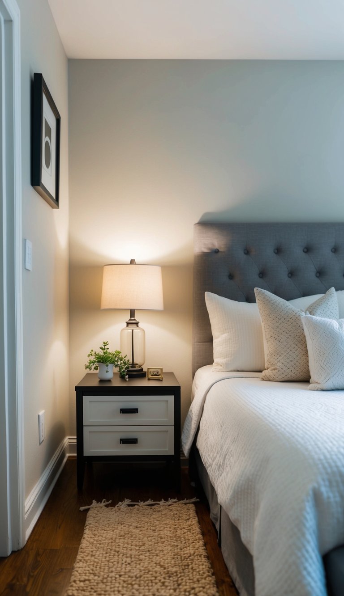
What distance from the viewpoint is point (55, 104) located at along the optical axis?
7.95 feet

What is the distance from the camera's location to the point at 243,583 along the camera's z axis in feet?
4.67

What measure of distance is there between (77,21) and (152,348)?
6.23 ft

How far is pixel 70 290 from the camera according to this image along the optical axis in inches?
112

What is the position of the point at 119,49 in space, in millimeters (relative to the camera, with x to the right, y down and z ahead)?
(-314, -1495, 2758)

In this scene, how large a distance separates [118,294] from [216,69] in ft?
5.18

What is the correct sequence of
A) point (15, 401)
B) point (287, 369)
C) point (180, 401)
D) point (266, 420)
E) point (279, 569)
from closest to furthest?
point (279, 569), point (266, 420), point (15, 401), point (287, 369), point (180, 401)

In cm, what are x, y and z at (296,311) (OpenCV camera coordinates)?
(61, 7, 224)

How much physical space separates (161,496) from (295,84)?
101 inches

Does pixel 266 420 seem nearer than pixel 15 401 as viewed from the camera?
Yes

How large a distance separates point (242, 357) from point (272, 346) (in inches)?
10.2

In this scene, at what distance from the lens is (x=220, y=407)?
6.22 feet

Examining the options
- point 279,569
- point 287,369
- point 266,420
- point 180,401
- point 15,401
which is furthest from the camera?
point 180,401

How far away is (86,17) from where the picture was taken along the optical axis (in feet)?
8.04

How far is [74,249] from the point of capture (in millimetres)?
2859

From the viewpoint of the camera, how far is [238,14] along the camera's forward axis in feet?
7.97

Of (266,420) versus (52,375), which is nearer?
(266,420)

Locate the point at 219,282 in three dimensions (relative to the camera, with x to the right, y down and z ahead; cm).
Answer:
(28, -9, 273)

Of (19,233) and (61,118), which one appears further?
(61,118)

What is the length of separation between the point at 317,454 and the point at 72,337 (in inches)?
78.1

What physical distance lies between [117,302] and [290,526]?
1658 mm

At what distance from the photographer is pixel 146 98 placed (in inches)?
113

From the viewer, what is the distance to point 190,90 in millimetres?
2879
